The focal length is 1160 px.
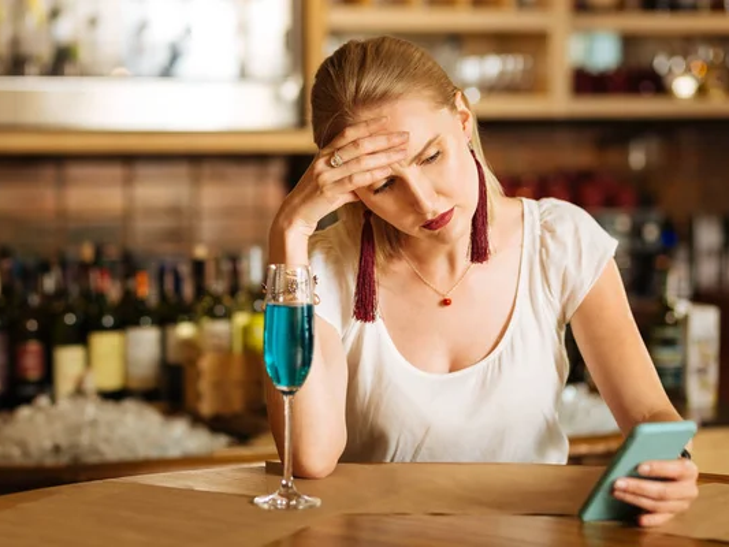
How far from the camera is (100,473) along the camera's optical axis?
2.37 meters

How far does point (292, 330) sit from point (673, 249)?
10.5ft

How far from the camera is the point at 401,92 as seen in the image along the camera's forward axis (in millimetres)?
1604

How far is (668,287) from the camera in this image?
8.95 feet

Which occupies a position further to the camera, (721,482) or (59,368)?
(59,368)

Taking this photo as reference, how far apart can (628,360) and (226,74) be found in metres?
1.93

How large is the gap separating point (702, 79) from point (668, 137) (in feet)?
1.21

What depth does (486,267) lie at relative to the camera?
6.03 ft

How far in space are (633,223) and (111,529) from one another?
10.3 ft

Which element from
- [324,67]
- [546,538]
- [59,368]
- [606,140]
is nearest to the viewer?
[546,538]

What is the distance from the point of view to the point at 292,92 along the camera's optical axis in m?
3.32

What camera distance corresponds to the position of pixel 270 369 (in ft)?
4.31

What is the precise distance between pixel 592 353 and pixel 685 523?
0.48 metres

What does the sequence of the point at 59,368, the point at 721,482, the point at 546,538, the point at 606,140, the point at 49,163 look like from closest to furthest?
the point at 546,538 → the point at 721,482 → the point at 59,368 → the point at 49,163 → the point at 606,140

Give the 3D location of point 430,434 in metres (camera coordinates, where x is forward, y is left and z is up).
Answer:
(1.72, -0.10, -0.24)

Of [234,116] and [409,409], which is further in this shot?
[234,116]

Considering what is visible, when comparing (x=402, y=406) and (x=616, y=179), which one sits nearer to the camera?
(x=402, y=406)

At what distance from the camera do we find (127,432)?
8.30 ft

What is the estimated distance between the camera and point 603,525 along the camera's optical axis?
1235 millimetres

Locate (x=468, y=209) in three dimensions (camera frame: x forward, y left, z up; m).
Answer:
(1.69, -0.15, 0.09)

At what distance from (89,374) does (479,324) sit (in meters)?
1.37

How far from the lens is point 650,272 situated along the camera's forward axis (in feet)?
13.3

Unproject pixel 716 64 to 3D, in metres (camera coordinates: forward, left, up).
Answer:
(4.11, -1.25, 0.74)
